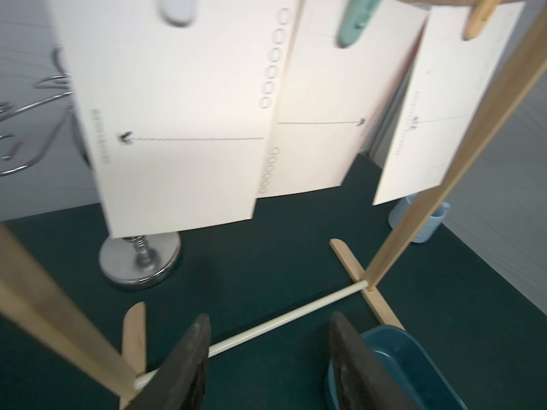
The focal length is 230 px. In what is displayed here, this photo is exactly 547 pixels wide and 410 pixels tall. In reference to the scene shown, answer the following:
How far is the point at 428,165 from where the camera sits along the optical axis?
0.22m

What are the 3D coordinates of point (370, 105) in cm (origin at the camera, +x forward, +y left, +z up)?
(18.7, -7.9, 7.7)

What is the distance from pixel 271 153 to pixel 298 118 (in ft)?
0.10

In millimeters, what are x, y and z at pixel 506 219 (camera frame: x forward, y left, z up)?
(566, -566, -32)

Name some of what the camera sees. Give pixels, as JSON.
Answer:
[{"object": "round-based wire stand", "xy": [122, 262]}]

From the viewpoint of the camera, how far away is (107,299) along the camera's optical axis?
0.39 metres

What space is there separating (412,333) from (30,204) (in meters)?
0.77

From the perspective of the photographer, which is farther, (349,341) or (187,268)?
(187,268)

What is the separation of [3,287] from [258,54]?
0.584ft

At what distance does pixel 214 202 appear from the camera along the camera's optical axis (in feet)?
0.56

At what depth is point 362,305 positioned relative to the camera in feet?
1.49

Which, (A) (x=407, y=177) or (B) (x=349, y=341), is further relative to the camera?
(A) (x=407, y=177)

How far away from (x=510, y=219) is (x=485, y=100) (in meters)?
0.51

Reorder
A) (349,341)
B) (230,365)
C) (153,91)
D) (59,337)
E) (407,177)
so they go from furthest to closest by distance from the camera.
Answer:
1. (230,365)
2. (407,177)
3. (59,337)
4. (153,91)
5. (349,341)

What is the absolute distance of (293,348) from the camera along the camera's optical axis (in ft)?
1.27

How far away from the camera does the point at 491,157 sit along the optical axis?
0.57 metres

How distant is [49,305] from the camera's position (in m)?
0.15

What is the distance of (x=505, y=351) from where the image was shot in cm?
43.4
